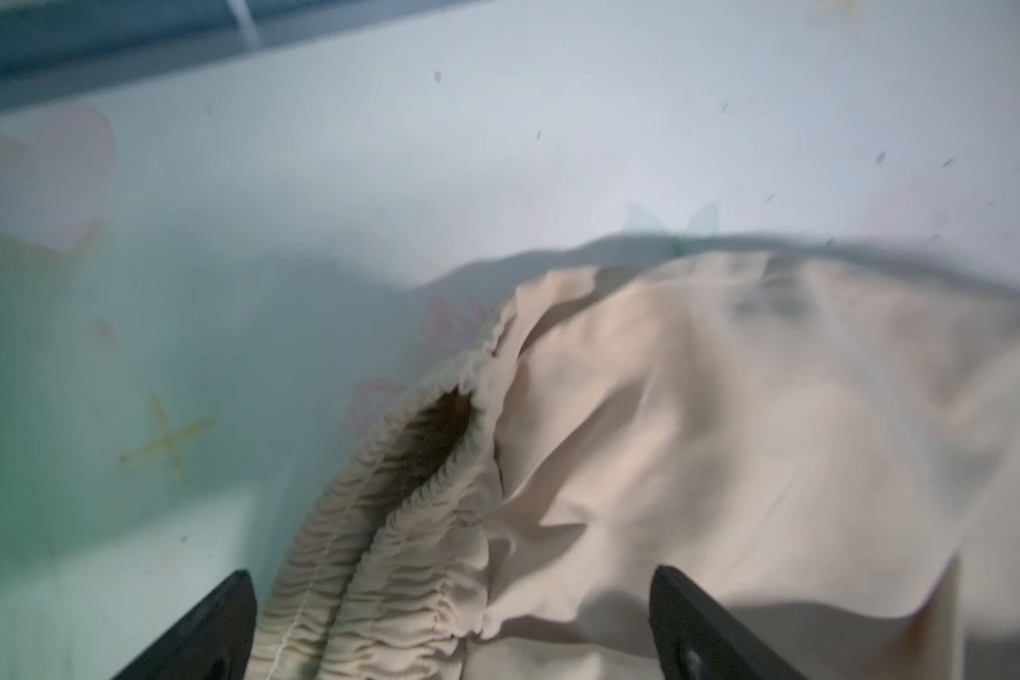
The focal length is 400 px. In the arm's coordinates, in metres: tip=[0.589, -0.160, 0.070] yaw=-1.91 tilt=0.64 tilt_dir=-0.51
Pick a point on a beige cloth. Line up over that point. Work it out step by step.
Beige cloth: at (767, 421)
Spot straight below the gripper: (431, 532)
Error right in the image ≈ 0.134 m
Error up in the image ≈ 0.035 m
Image right, in the arm's axes = (cos(yaw), sin(yaw)) = (cos(-1.91), sin(-1.91)) = (-0.333, -0.943)
Image up, in the arm's axes = (-sin(yaw), cos(yaw)) = (0.943, -0.333)
Move = error right · image right + error up · image up = 0.134 · (-0.333, -0.943) + 0.035 · (0.943, -0.333) = (-0.012, -0.138) m
Goal = tip + move = (0.589, -0.160) + (-0.012, -0.138) = (0.577, -0.298) m
Distance to move = √((-0.012)² + (-0.138)²) = 0.139 m
Lined up already (within 0.02 m)? 0.139 ≥ 0.02, so no
